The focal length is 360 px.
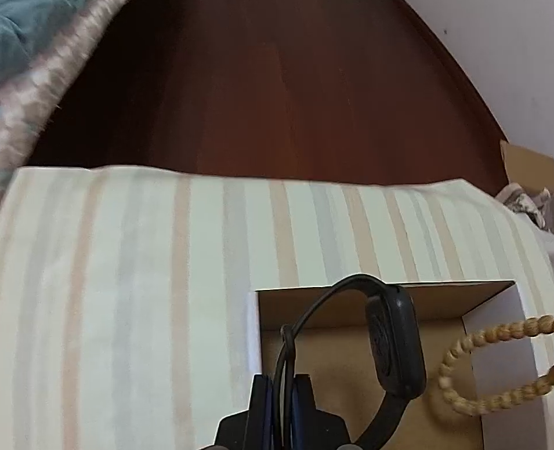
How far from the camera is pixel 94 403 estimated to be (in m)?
0.19

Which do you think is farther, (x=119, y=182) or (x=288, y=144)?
(x=288, y=144)

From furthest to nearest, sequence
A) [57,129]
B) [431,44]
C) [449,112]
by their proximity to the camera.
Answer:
[431,44] > [449,112] > [57,129]

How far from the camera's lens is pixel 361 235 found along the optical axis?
0.941 feet

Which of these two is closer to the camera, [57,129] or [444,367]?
[444,367]

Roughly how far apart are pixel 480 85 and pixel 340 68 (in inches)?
21.52

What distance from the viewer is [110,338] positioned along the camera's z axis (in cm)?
22.1

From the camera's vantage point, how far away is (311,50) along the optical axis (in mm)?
1280

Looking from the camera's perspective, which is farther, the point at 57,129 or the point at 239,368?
the point at 57,129

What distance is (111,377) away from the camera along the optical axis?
0.676 ft

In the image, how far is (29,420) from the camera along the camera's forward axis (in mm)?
179

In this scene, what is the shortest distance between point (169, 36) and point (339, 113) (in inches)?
30.67

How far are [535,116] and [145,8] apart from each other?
1.69m

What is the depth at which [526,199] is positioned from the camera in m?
0.68

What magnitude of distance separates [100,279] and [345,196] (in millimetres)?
213

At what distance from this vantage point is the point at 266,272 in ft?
0.85

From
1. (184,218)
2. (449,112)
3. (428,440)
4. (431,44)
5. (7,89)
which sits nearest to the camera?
(428,440)

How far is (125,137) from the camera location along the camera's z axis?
925 millimetres

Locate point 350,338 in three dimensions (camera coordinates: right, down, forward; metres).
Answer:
(0.052, 0.079, 0.236)

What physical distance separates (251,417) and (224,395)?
13.6 cm

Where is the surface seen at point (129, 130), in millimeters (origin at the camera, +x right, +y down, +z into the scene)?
(-420, -288, 944)

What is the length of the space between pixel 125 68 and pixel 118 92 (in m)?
0.15

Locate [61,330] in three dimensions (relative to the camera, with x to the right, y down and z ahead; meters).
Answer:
(-0.160, 0.071, 0.219)
